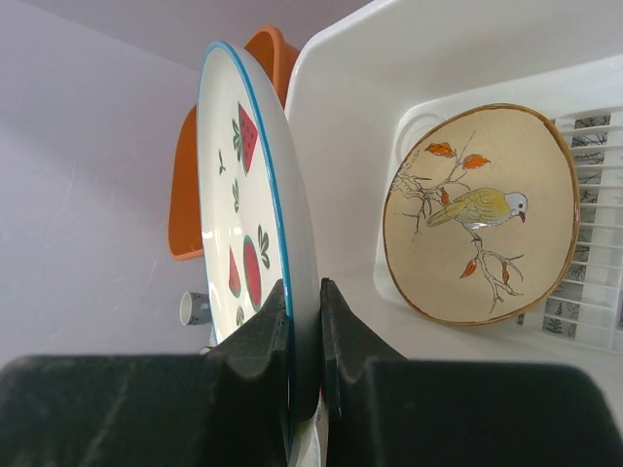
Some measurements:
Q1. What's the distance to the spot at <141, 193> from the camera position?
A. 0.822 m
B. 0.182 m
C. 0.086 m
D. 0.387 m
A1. A

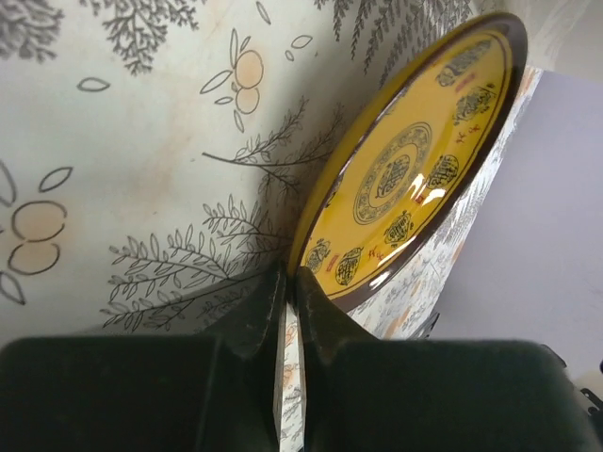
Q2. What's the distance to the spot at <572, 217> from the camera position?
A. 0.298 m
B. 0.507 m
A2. B

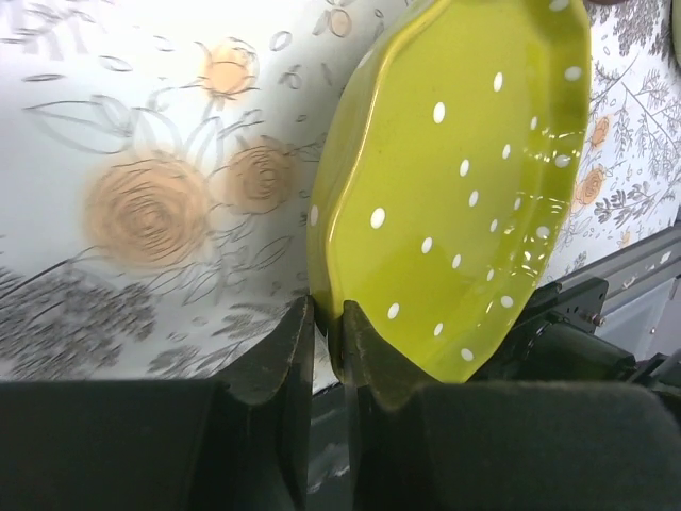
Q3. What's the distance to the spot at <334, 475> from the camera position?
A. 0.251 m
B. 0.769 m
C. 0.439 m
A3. A

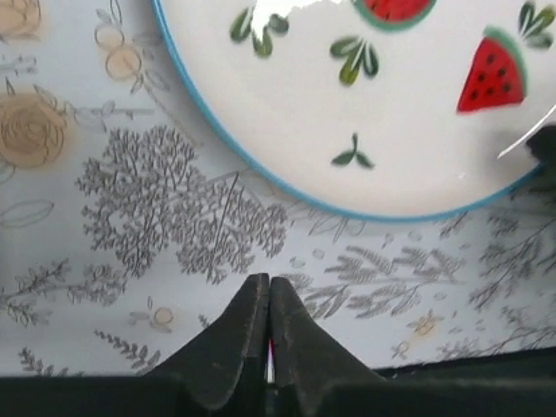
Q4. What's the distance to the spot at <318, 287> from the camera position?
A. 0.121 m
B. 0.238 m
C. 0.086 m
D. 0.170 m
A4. B

